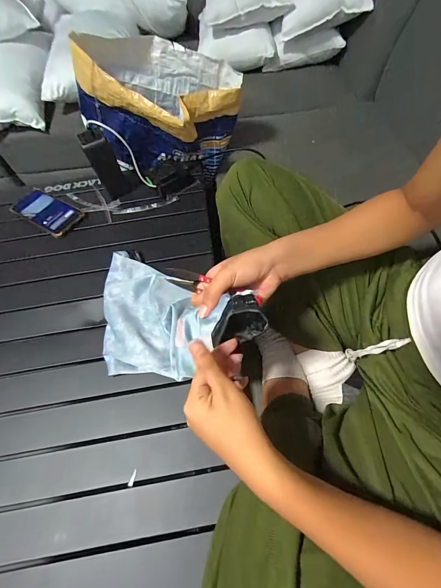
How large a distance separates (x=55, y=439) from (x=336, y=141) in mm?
890

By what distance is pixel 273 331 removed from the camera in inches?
19.94

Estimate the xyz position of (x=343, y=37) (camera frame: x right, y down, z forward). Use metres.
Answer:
(0.387, -0.803, 0.851)

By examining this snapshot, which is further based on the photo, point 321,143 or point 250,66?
point 250,66

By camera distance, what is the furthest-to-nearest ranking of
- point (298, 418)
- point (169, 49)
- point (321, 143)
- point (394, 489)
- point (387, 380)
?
point (321, 143), point (169, 49), point (298, 418), point (387, 380), point (394, 489)

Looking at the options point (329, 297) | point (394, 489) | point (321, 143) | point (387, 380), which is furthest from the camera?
point (321, 143)

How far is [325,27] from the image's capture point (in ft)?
2.72

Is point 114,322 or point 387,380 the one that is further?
point 114,322

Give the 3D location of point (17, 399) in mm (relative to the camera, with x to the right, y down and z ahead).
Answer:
(-301, 156, 460)

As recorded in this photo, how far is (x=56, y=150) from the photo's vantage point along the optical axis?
97.7cm

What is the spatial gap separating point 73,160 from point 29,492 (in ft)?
3.22

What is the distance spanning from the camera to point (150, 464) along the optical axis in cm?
40.0

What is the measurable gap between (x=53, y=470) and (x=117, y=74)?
0.77 m

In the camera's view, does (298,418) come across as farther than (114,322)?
No

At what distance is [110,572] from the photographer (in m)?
0.35

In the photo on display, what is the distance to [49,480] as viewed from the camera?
1.321ft

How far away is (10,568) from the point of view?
1.196 feet

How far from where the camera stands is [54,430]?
0.43 meters

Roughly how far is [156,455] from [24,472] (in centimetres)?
17.6

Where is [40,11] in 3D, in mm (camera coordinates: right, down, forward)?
(-612, -971, 994)

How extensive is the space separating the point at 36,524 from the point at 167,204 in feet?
1.82

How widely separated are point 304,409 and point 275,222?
10.87 inches

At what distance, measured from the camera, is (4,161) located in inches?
38.20
